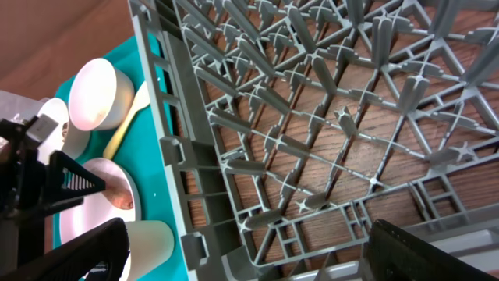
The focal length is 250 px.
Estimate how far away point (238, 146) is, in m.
0.323
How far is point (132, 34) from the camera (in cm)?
45.7
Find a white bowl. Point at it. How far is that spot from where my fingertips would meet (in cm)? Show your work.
Where the fingertips would meet: pixel (246, 232), depth: about 9.5 cm
White bowl: pixel (101, 94), depth: about 41.5 cm
Ahead = object depth - fingertip depth = 41.5 - 9.5 = 32.0 cm
Right of the fingertips: about -24.0 cm
Down from the fingertips: about -10.9 cm
Distance = sqrt(ahead^2 + right^2 + down^2) = sqrt(32.0^2 + (-24.0)^2 + (-10.9)^2) = 41.5 cm
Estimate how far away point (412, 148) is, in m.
0.236
